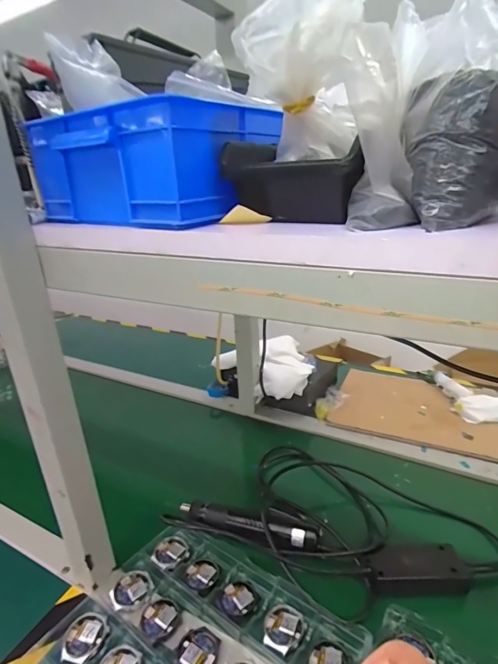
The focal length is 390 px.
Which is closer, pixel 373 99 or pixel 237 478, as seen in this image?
pixel 373 99

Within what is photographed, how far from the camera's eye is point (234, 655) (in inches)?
16.81

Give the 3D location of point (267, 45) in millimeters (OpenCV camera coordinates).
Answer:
(12, -191, 262)

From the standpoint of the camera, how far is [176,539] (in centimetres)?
57.5

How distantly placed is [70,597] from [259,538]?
25.7 cm

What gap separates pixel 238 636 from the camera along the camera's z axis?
1.460 feet

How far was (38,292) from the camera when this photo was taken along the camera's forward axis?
37.7 centimetres

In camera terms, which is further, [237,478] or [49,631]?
[237,478]

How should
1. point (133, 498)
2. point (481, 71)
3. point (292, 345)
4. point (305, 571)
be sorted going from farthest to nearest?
point (292, 345) → point (133, 498) → point (305, 571) → point (481, 71)

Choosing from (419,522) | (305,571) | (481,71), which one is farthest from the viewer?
(419,522)

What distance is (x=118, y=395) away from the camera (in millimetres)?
845

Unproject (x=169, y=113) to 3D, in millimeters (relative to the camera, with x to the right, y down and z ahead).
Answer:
(-52, -143, 256)

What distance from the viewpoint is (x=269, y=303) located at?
27.0 centimetres

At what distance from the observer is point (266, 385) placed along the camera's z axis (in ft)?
2.631

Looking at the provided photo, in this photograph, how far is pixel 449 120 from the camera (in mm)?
226

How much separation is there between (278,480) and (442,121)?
0.539 metres

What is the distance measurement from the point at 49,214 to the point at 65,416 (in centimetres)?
21.1

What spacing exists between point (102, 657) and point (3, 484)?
1106 mm

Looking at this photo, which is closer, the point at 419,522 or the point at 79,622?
the point at 79,622

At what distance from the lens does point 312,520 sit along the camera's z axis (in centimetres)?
57.8

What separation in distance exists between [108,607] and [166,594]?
0.070m

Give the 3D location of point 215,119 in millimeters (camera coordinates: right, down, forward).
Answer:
(-25, -159, 293)

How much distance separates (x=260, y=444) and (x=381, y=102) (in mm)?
806
